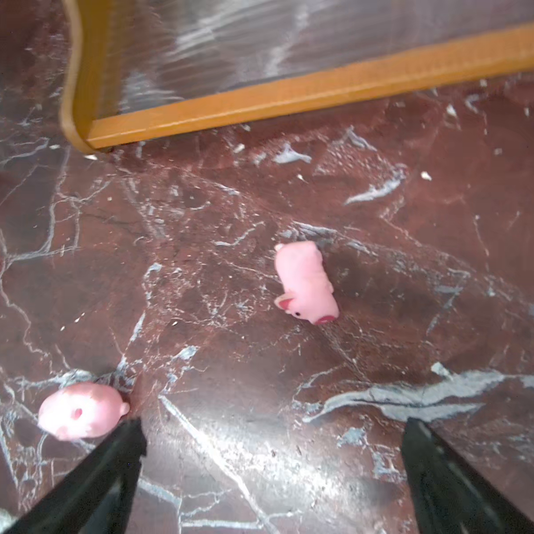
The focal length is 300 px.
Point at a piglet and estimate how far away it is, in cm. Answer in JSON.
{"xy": [308, 301], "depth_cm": 15.4}
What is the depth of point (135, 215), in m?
0.237
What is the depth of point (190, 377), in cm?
19.8
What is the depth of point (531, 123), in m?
0.164
